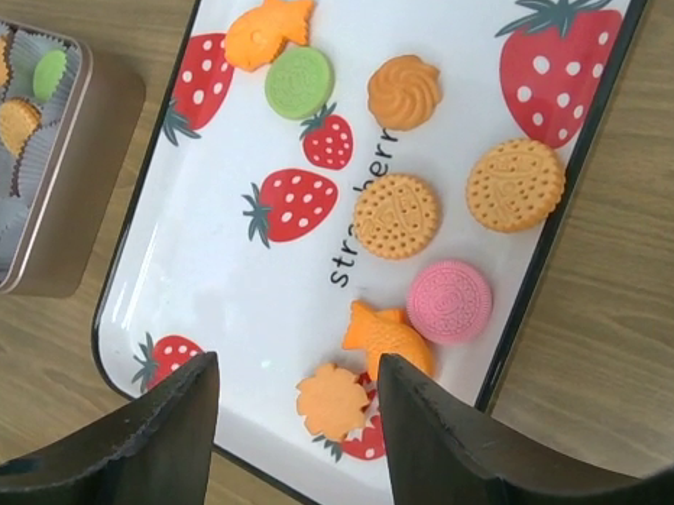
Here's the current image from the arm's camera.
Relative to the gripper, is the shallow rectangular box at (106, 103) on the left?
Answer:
Yep
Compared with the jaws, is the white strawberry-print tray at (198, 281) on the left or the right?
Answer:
Left
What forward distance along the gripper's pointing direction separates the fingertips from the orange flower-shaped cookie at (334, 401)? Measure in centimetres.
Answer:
About 7.5 cm
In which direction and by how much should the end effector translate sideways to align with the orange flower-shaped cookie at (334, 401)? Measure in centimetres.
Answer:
2.2 cm right
